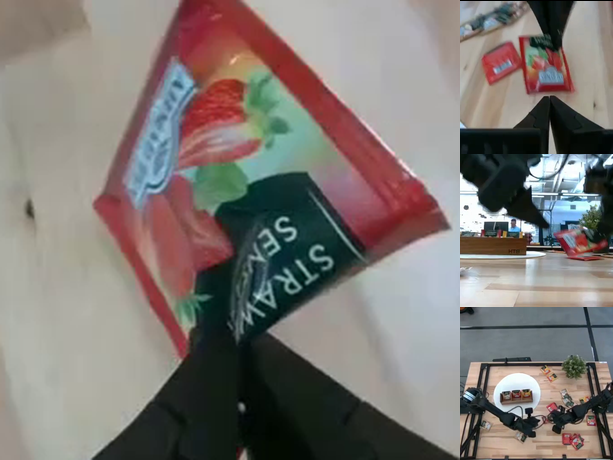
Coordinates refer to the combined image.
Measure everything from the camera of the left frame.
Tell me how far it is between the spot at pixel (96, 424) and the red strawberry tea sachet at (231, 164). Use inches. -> 3.3 inches
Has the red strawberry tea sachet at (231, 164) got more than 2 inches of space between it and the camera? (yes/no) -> yes
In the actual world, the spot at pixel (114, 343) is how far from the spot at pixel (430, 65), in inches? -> 4.4 inches
